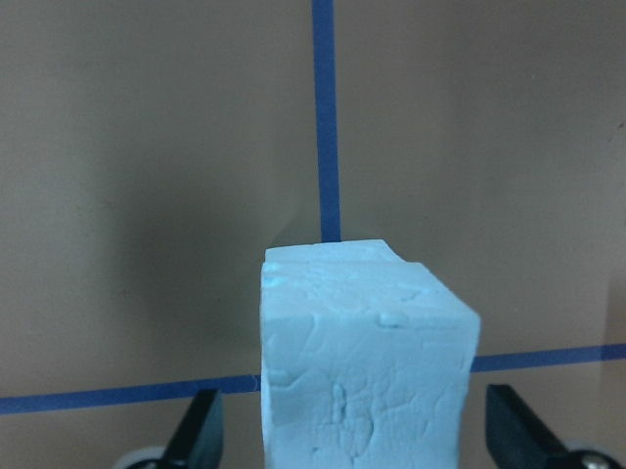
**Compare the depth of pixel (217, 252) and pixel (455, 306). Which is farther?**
Pixel (217, 252)

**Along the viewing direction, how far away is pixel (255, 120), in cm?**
Around 21.8 centimetres

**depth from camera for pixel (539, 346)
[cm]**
Around 25.9 centimetres

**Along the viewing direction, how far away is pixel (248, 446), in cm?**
Around 25.9 centimetres

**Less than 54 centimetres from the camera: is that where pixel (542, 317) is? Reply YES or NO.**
YES

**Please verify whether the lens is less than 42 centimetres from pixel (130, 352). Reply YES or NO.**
YES

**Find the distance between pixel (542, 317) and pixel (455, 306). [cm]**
Around 13.1 centimetres

